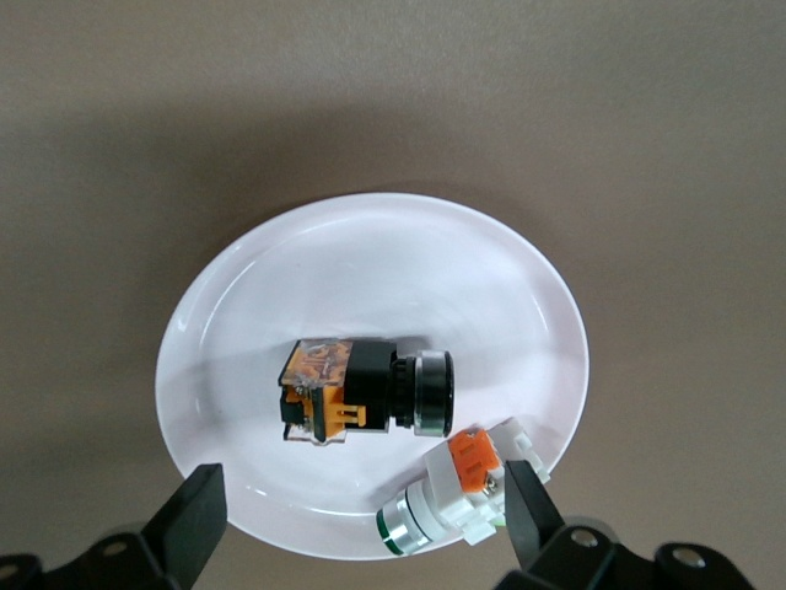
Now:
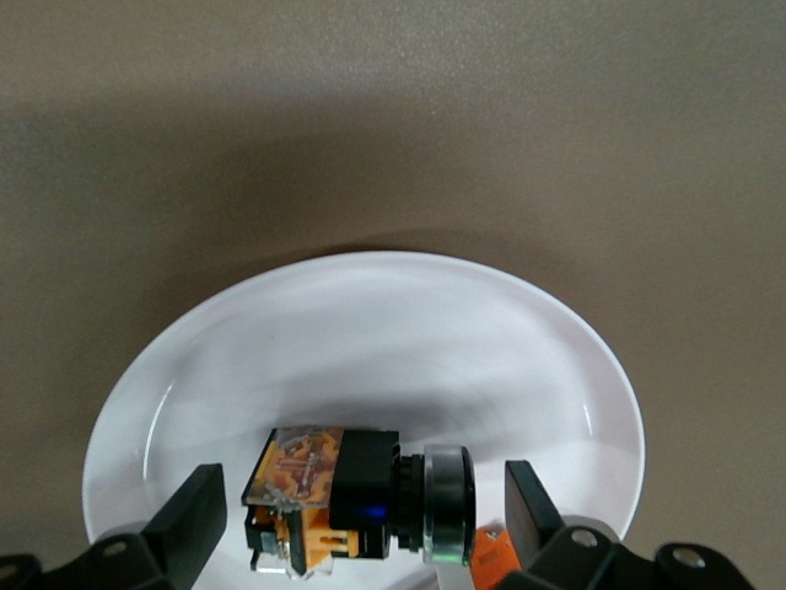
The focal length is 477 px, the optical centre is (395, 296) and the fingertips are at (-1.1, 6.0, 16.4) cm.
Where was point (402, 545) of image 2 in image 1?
[398, 421]
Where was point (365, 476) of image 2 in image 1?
[370, 366]
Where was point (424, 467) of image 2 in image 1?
[415, 364]
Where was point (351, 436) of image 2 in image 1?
[359, 345]
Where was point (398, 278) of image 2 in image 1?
[397, 217]
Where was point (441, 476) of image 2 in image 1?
[428, 369]
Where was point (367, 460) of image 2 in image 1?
[372, 358]
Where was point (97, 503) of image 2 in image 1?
[166, 396]
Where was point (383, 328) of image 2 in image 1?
[386, 258]
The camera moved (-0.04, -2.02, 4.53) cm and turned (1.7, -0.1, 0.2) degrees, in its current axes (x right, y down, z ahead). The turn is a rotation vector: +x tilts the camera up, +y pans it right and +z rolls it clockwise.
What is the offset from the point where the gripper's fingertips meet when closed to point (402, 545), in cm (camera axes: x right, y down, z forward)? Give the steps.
Match in image 1: (398, 421)
Lens distortion: small
With the camera's turn undone = (398, 421) rotated by (-1.7, 0.1, -0.2) degrees = (399, 436)
Parallax in y = 436 - 545 = -109 px
Pixels from centre = 436 - 296 = 140 px
Depth = (focal length * move down - pixels from centre * move ahead) / parallax = (477 * (-2.02) - 140 * 4.53) / (-109) = (-963.54 - 634.2) / (-109) = -1597.74 / (-109) = 14.7 cm
Right of the camera = (x - centre x) * depth / focal length = (402 - 395) * 14.7 / 477 = 0.2 cm
Down from the camera = (y - centre y) * depth / focal length = (545 - 296) * 14.7 / 477 = 7.7 cm
Offset = (right, down, depth) - fingertips = (0.2, 7.7, 14.7) - (-1.1, 6.0, 16.4) = (1.3, 1.7, -1.7) cm
Between the fingers? maybe
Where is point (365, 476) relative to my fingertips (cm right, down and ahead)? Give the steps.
Match in image 1: (370, 366)
Lens distortion: small
With the camera's turn undone = (370, 366) rotated by (-1.7, 0.1, -0.2) degrees = (371, 381)
Parallax in y = 381 - 476 = -95 px
Pixels from centre = 381 - 296 = 85 px
Depth = (focal length * move down - pixels from centre * move ahead) / parallax = (477 * (-2.02) - 85 * 4.53) / (-95) = (-963.54 - 385.05) / (-95) = -1348.59 / (-95) = 14.2 cm
Right of the camera = (x - centre x) * depth / focal length = (365 - 395) * 14.2 / 477 = -0.9 cm
Down from the camera = (y - centre y) * depth / focal length = (476 - 296) * 14.2 / 477 = 5.4 cm
Offset = (right, down, depth) - fingertips = (-0.9, 5.4, 14.2) - (-1.1, 6.0, 16.4) = (0.2, -0.6, -2.2) cm
Between the fingers? yes
